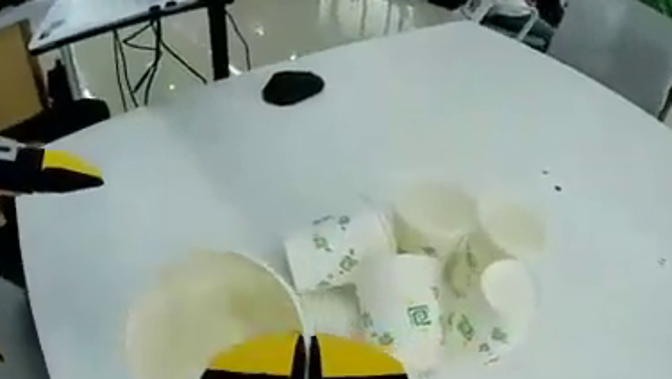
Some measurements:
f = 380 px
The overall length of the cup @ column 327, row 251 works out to 8.4 centimeters.
